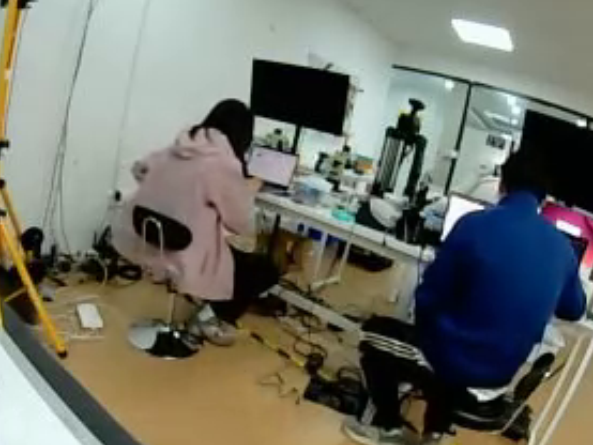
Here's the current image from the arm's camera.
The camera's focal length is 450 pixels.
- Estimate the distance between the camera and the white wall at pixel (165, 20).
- 288cm
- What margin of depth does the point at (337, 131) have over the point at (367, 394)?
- 71cm
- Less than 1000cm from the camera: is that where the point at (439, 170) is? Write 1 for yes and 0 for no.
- 1
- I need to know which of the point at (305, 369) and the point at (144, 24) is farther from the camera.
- the point at (144, 24)
